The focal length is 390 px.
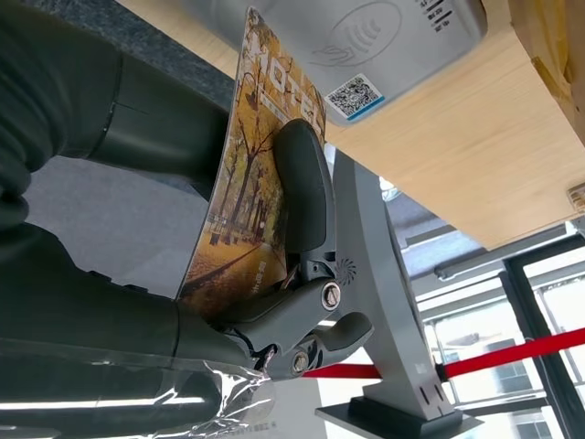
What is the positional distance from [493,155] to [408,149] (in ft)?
0.270

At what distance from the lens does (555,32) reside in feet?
0.461

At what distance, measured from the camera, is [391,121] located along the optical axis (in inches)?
10.17

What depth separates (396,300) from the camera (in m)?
1.198

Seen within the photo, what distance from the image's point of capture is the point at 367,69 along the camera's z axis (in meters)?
0.177

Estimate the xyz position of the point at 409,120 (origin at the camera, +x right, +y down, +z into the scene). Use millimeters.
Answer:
(78, -66, 260)

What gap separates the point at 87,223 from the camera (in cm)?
164.2

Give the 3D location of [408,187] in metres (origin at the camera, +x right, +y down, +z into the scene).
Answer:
(0.100, -0.028, 0.338)

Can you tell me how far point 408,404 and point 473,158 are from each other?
2.949 feet

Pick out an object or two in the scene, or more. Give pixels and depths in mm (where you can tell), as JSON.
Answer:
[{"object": "room key card", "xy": [249, 183]}, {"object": "card reader", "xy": [354, 31], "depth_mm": 159}]

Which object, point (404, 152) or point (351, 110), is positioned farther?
point (404, 152)

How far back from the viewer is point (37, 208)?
4.895 feet

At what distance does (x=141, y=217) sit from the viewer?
5.664ft

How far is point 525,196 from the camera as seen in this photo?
0.398 meters

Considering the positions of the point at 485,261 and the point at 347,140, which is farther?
the point at 485,261

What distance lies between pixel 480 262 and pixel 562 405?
109.6 cm

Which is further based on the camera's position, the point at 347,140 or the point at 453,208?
the point at 453,208

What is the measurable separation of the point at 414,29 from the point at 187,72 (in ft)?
3.395
